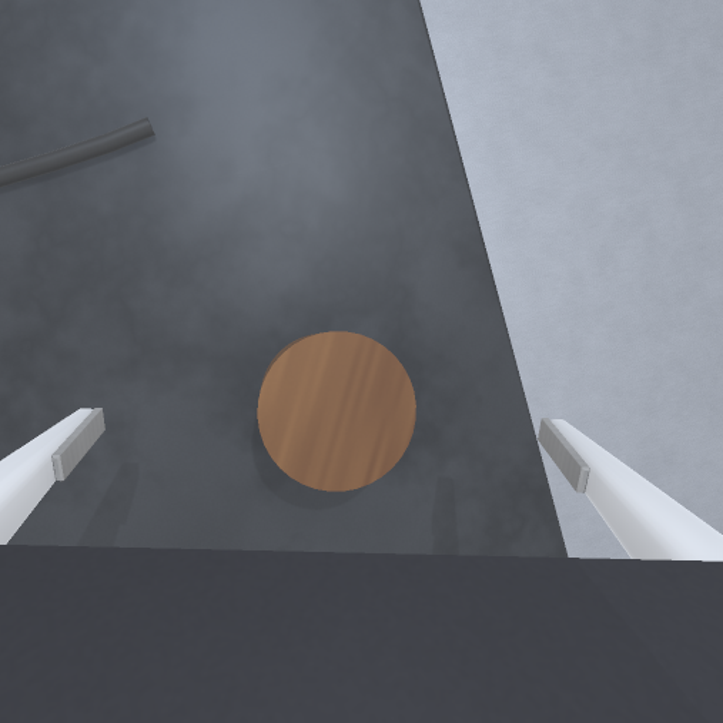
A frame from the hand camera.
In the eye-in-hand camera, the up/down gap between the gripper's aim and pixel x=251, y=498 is 5.9 cm down.
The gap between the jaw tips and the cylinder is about 2.9 cm.
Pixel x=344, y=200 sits 10.3 cm from the gripper's fingertips.
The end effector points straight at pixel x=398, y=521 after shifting 2.9 cm right and 7.1 cm down.
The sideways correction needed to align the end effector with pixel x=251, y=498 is 2.7 cm left.
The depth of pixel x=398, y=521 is 20.0 cm.
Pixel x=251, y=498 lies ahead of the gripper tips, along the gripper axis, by 4.9 cm.
